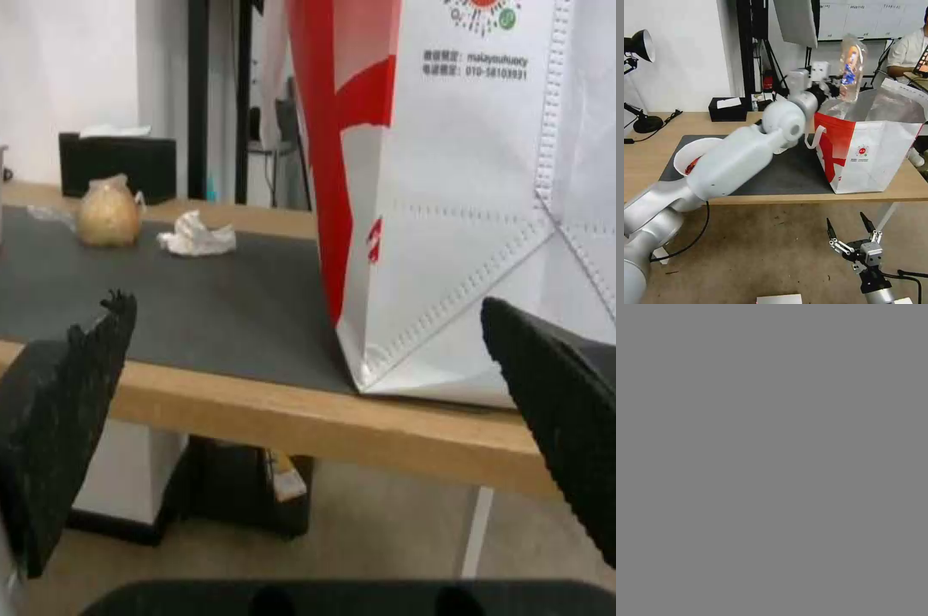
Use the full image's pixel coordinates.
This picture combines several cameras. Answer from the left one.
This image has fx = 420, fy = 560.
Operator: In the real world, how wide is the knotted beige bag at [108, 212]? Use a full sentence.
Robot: A gripper closing on the knotted beige bag at [108, 212] needs an opening of about 0.079 metres.
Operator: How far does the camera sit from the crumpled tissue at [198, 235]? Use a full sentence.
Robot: The camera is separated from the crumpled tissue at [198, 235] by 0.530 metres.
